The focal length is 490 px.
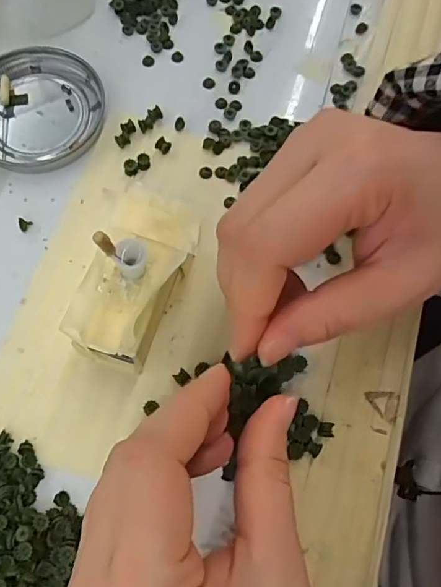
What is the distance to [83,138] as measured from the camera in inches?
11.01

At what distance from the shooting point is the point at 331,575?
21.1cm

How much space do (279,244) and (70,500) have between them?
151mm

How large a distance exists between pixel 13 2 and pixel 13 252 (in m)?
0.145

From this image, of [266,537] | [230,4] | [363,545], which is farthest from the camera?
[230,4]

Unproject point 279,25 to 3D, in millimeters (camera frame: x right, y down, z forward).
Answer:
(35, -165, 320)

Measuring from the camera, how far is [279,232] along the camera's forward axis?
15.8 centimetres

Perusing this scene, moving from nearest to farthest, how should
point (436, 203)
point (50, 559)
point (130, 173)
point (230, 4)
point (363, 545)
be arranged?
point (436, 203) < point (50, 559) < point (363, 545) < point (130, 173) < point (230, 4)

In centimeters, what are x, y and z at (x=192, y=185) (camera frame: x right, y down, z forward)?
(-1.7, -5.9, 27.6)

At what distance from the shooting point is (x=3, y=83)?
0.929ft

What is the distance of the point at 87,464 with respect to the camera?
21.9 cm

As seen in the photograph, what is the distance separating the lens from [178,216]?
0.231 m

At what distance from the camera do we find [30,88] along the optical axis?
29.0 cm

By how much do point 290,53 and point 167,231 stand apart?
15.7cm

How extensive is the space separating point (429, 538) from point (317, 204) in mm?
229

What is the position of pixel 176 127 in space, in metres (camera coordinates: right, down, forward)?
(-0.027, -0.095, 0.288)

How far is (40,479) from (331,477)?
13.5 cm

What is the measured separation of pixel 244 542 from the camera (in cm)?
14.6

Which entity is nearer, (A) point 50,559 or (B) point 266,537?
(B) point 266,537

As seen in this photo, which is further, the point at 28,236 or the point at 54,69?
the point at 54,69

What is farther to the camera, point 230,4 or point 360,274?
point 230,4

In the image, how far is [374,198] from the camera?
0.158 metres

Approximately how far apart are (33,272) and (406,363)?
19.5 cm
